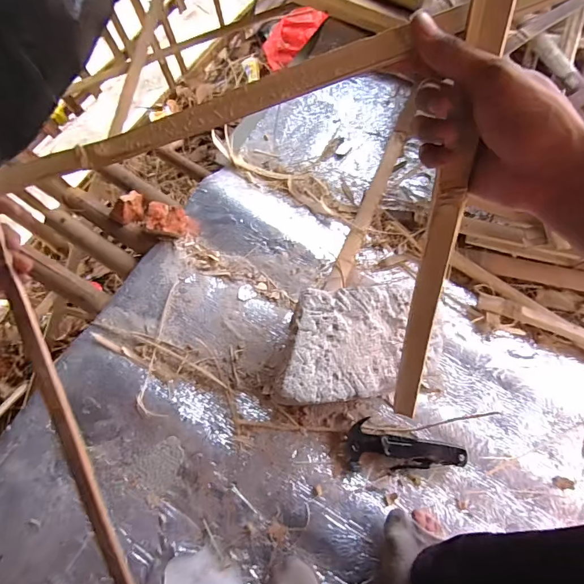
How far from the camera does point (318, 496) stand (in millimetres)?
511

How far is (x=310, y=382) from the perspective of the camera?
47.4cm

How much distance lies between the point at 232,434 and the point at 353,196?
45.3cm

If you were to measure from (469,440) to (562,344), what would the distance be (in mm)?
216

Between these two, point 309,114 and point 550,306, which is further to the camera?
point 309,114

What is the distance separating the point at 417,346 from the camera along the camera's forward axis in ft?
1.27

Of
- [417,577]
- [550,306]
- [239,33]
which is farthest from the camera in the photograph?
[239,33]

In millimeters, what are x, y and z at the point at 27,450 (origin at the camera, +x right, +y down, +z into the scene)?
(-373, 223, 542)

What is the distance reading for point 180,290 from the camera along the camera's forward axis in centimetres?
62.1

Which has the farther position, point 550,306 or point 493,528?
point 550,306

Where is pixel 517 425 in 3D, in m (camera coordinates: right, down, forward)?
(0.317, 0.187, 0.540)

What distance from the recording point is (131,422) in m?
0.55

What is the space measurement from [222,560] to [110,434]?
0.745 ft

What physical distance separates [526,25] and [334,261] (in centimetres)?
43.3

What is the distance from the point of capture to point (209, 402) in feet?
1.84

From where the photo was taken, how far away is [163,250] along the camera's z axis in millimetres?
648

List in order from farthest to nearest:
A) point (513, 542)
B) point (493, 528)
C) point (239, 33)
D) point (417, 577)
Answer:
point (239, 33) > point (493, 528) > point (417, 577) > point (513, 542)

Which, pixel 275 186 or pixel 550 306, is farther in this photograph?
pixel 275 186

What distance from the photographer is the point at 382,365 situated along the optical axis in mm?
487

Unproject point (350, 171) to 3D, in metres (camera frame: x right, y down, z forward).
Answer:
(0.111, -0.227, 0.725)

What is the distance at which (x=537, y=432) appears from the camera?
0.54 m

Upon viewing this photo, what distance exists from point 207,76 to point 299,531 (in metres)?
1.47

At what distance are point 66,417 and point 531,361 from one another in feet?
1.99
